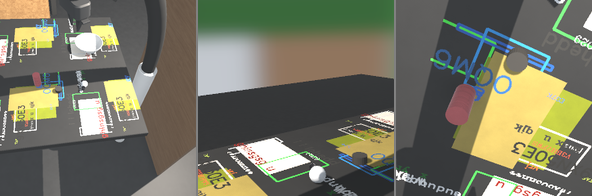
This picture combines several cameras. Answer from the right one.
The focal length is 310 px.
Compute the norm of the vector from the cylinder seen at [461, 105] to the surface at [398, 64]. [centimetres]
approx 11.0 cm

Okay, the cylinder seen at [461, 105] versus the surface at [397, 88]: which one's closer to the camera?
The cylinder seen at [461, 105], I think.

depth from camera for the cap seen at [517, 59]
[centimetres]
Close to 39.3 cm.

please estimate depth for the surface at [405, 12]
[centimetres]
The surface at [405, 12] sits about 39.6 cm away.

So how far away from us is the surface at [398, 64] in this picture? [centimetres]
It's 43.8 cm away.

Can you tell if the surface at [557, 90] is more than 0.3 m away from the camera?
yes

